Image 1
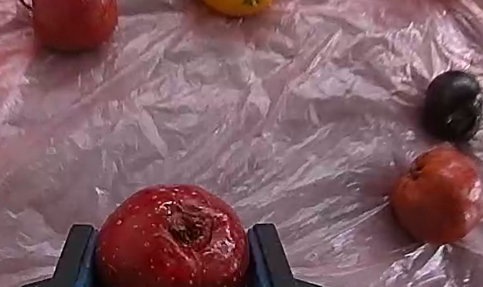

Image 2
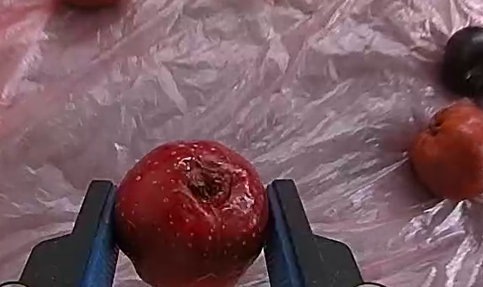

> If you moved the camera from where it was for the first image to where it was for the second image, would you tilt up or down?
down
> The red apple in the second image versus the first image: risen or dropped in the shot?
risen
